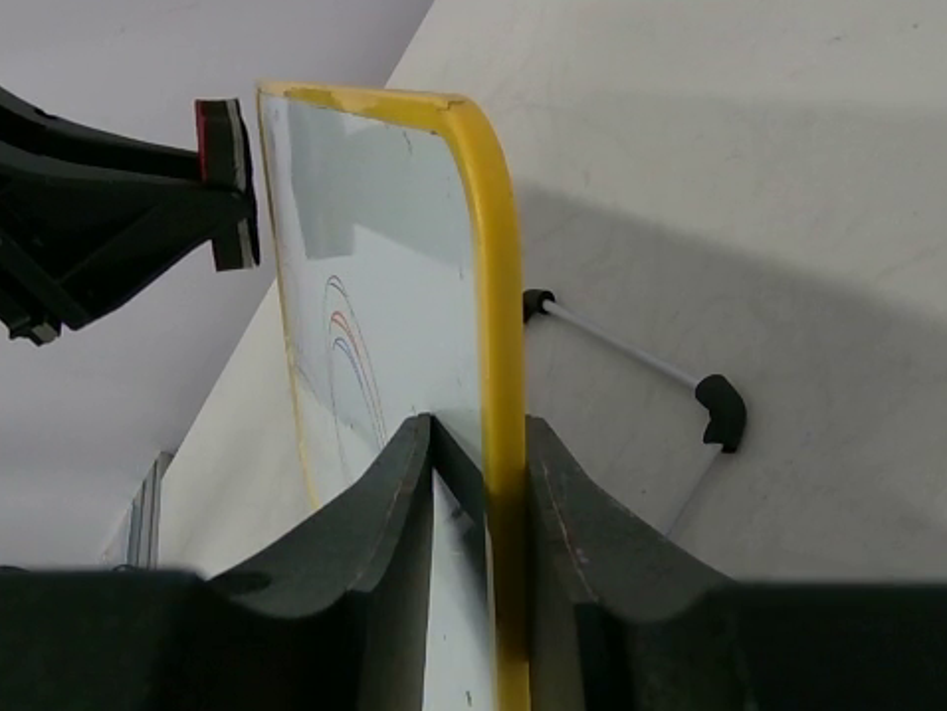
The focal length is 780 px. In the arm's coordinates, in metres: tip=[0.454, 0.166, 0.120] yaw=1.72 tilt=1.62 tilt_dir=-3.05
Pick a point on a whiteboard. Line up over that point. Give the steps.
Whiteboard: at (367, 214)
Spot straight below the gripper: (476, 436)
Gap right in the image ≈ -0.004 m
Gap up in the image ≈ 0.050 m
Image right, in the arm's axes = (cos(yaw), sin(yaw)) = (cos(1.72), sin(1.72)) = (-0.149, 0.989)
Image up, in the arm's axes = (-sin(yaw), cos(yaw)) = (-0.989, -0.149)
Move = gap right * image right + gap up * image up = -0.004 * (-0.149, 0.989) + 0.050 * (-0.989, -0.149) = (-0.049, -0.011) m
Goal = tip + move = (0.454, 0.166) + (-0.049, -0.011) = (0.405, 0.155) m
Length of the move = sqrt((-0.049)^2 + (-0.011)^2) = 0.050 m
Lined up already (within 0.02 m)? 0.050 >= 0.02, so no
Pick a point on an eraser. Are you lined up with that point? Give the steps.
Eraser: at (220, 155)
Spot straight below the gripper: (476, 436)
Gap right in the image ≈ -0.111 m
Gap up in the image ≈ 0.186 m
Image right, in the arm's axes = (cos(yaw), sin(yaw)) = (cos(1.72), sin(1.72)) = (-0.149, 0.989)
Image up, in the arm's axes = (-sin(yaw), cos(yaw)) = (-0.989, -0.149)
Move = gap right * image right + gap up * image up = -0.111 * (-0.149, 0.989) + 0.186 * (-0.989, -0.149) = (-0.167, -0.137) m
Goal = tip + move = (0.454, 0.166) + (-0.167, -0.137) = (0.287, 0.029) m
Length of the move = sqrt((-0.167)^2 + (-0.137)^2) = 0.216 m
Lined up (within 0.02 m)? 0.216 >= 0.02, so no
